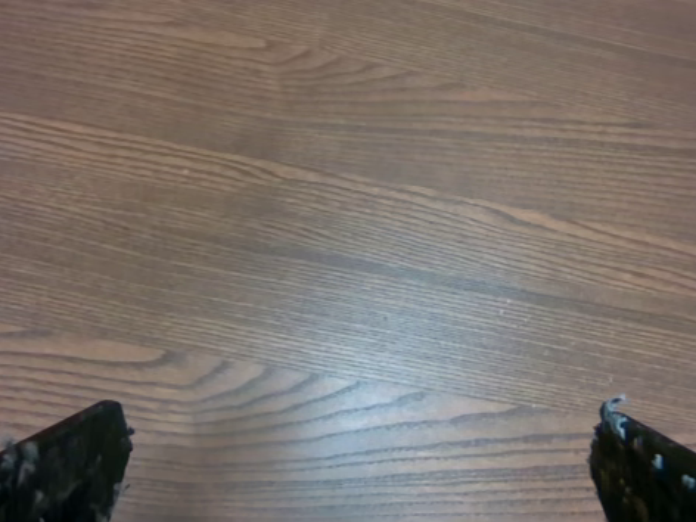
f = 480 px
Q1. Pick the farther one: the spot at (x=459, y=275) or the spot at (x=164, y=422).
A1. The spot at (x=459, y=275)

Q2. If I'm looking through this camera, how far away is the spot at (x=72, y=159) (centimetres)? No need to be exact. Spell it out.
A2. Thirty-eight centimetres

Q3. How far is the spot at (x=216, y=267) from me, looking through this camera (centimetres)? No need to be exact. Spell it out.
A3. Thirty-six centimetres

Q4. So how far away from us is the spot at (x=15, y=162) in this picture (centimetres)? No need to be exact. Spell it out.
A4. Thirty-seven centimetres

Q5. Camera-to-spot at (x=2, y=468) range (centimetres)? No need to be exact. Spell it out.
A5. Seven centimetres

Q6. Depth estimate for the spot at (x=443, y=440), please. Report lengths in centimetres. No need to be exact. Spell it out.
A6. Thirty-three centimetres

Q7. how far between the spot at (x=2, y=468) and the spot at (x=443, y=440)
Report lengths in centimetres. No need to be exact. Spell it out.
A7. Thirty-one centimetres

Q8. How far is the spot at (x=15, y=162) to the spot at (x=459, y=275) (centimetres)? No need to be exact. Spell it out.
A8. Thirty-five centimetres

